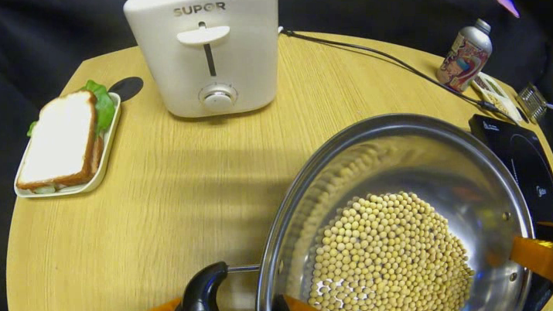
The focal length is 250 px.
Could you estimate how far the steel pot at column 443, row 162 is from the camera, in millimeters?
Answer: 186 millimeters
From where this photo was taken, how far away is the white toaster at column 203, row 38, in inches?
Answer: 6.1 inches
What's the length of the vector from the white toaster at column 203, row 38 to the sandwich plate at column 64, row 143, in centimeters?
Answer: 17.5 centimeters
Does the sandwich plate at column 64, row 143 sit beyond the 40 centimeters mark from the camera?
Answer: no
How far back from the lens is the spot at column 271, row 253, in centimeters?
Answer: 11.3 centimeters
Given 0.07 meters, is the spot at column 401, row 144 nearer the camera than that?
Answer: no
